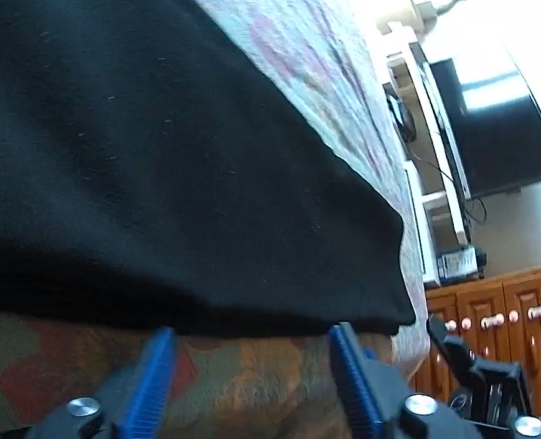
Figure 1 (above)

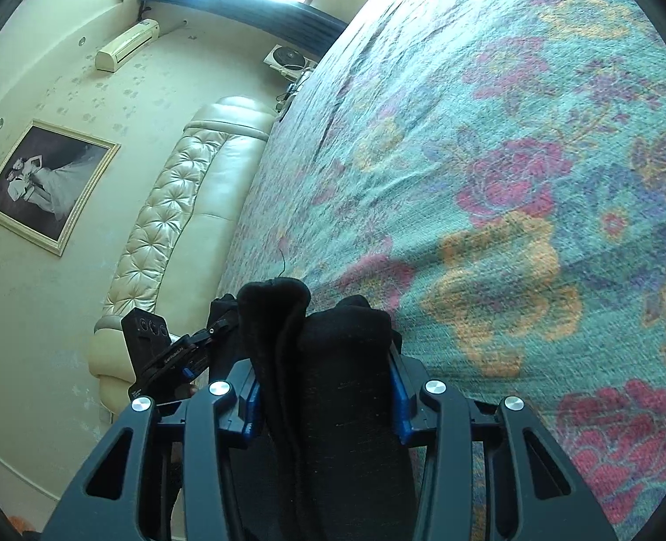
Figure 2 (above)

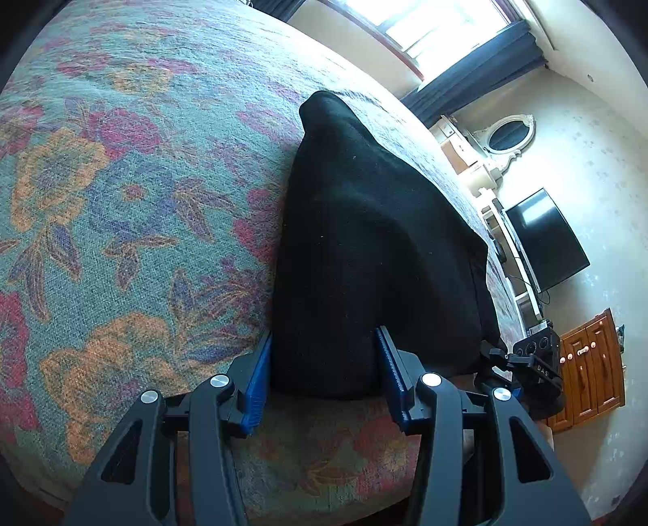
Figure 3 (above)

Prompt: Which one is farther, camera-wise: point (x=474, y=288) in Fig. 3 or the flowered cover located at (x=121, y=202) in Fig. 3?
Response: point (x=474, y=288) in Fig. 3

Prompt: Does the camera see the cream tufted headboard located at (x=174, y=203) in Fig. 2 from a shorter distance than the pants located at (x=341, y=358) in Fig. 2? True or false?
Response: false

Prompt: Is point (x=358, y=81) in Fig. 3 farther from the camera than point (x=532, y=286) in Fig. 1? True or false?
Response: false

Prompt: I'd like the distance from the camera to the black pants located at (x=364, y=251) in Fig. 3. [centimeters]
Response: approximately 12.2 cm

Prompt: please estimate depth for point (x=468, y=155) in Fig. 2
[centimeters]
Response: approximately 14.6 cm

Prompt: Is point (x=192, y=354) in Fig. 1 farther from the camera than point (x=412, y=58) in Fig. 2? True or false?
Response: false

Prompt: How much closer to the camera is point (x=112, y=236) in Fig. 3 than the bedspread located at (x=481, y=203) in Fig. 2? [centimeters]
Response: 4.5 cm

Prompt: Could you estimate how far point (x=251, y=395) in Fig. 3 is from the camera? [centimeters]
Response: approximately 7.2 cm

